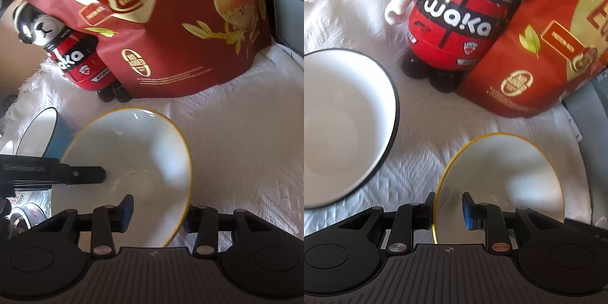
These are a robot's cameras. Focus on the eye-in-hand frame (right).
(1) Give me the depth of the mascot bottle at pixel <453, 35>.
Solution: 13.2 cm, roughly.
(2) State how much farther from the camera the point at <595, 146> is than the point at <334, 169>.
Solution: Just about 11.3 cm.
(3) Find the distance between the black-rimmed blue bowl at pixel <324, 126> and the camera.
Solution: Maybe 14.9 cm.
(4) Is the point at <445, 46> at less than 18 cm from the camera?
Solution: Yep.
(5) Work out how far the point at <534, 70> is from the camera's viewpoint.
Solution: About 16.3 cm from the camera.
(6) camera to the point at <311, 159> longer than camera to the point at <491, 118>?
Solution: Nope.
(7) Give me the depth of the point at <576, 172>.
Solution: 27.4 cm or so.
